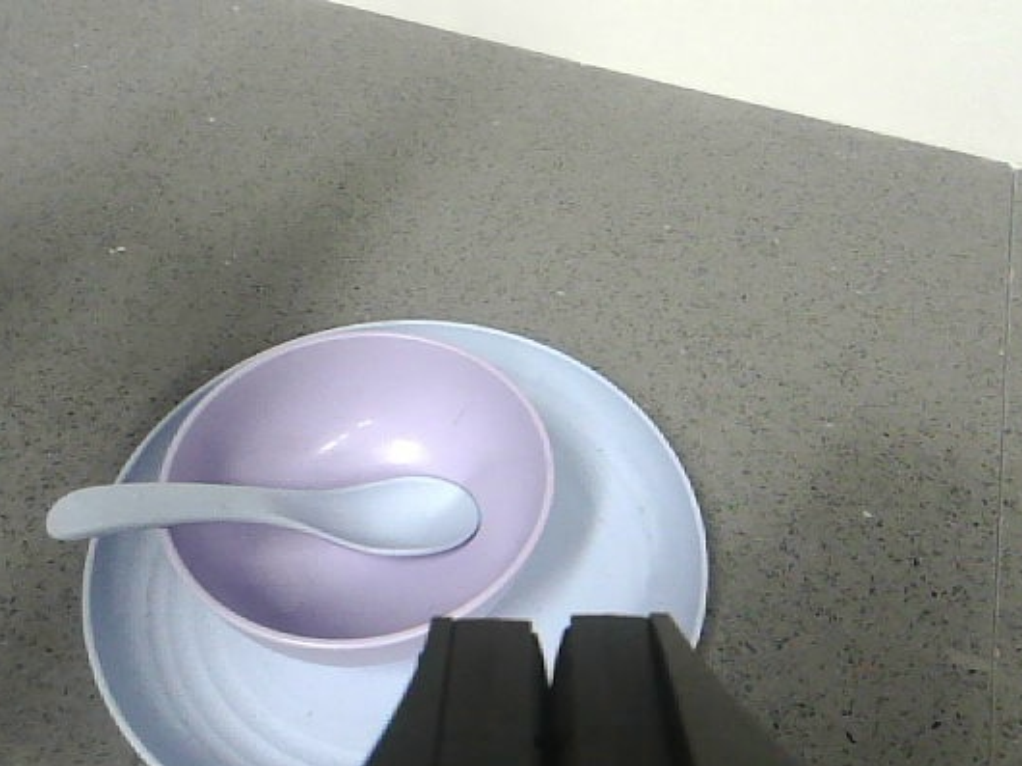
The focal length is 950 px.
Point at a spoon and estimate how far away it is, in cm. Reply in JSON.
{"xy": [405, 516], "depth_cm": 37.6}
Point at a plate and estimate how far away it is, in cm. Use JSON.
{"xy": [261, 734], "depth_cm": 32.4}
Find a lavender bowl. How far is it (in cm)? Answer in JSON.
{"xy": [342, 406], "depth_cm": 38.2}
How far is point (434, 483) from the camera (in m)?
0.384
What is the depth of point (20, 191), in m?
0.505
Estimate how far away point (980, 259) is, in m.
0.525
